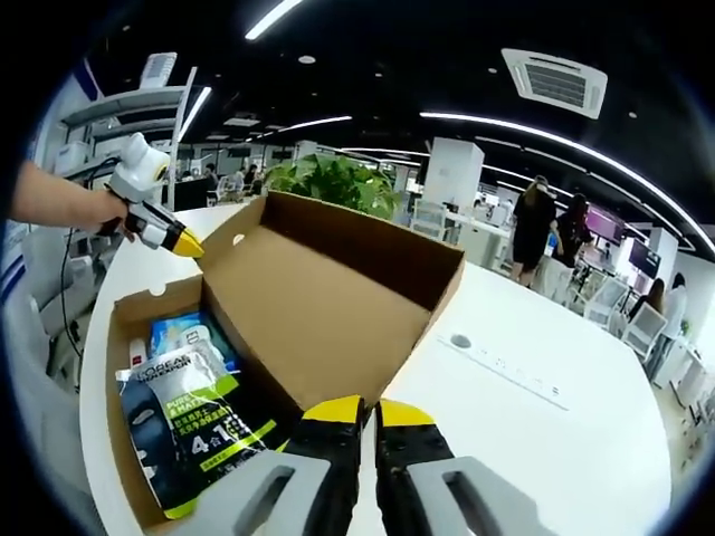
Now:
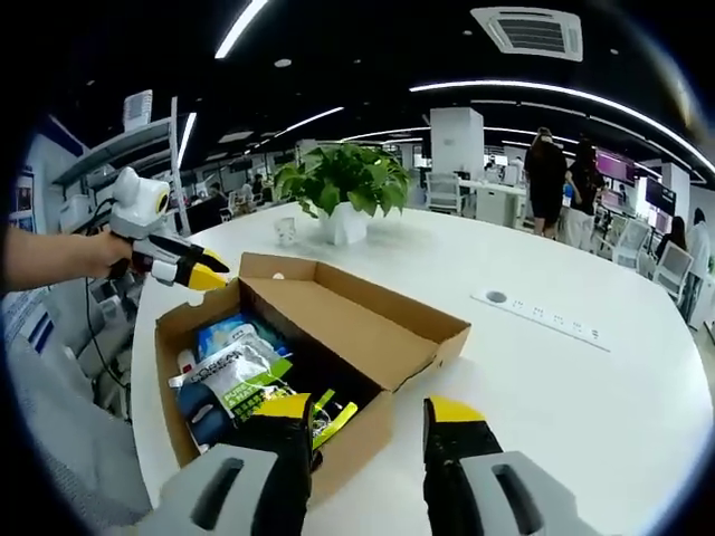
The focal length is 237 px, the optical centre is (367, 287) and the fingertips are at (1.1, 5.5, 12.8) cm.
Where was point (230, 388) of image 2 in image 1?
[174, 396]
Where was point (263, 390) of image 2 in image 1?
[206, 405]
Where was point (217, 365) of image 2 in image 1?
[164, 367]
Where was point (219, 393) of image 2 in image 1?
[162, 399]
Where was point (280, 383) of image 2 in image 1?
[223, 402]
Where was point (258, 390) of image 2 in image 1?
[201, 405]
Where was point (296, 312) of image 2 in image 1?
[249, 327]
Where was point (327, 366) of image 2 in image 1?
[270, 395]
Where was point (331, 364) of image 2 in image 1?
[273, 393]
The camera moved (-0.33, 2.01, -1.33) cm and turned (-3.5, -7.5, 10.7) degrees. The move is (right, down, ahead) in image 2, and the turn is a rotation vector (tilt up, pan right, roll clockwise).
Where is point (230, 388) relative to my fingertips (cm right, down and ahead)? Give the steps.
Same point in image 1: (174, 396)
Lens distortion: too large to triangulate
Depth by eye ≈ 17.0 cm
Right of the camera ≈ -12.1 cm
Down from the camera ≈ 9.0 cm
Offset = (right, down, depth) - fingertips = (-12.1, 9.0, 17.0) - (1.1, 5.5, 12.8) = (-13.2, 3.5, 4.2) cm
Would closing now pinch that exact spot? no
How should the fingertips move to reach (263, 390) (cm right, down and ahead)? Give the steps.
Same point in image 1: (206, 405)
Lens distortion: too large to triangulate
Depth by eye ≈ 17.4 cm
Right of the camera ≈ -8.9 cm
Down from the camera ≈ 8.8 cm
Offset = (right, down, depth) - fingertips = (-8.9, 8.8, 17.4) - (1.1, 5.5, 12.8) = (-10.0, 3.3, 4.6) cm
Would closing now pinch that exact spot? no
